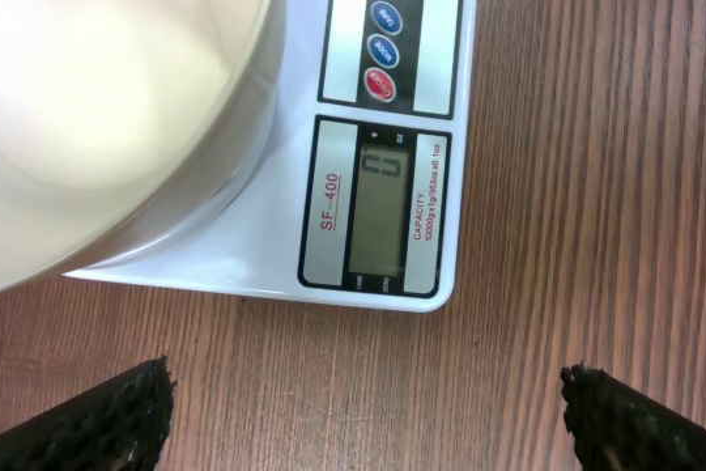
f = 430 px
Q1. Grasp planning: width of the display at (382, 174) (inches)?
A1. Approximately 0.8 in.

